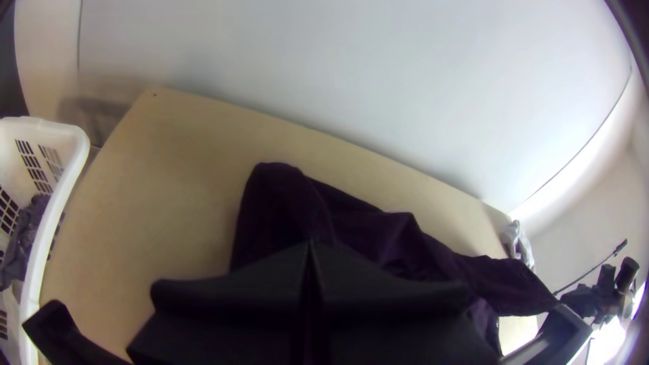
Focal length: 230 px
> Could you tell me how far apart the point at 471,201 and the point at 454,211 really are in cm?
14.3 cm.
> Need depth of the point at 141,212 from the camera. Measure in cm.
20.9 cm.
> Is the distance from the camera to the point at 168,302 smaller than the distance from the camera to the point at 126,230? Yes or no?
Yes.
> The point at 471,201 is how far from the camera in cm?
54.8 cm.
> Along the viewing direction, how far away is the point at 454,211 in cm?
47.3 cm.
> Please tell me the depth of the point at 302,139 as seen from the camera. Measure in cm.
38.3 cm.
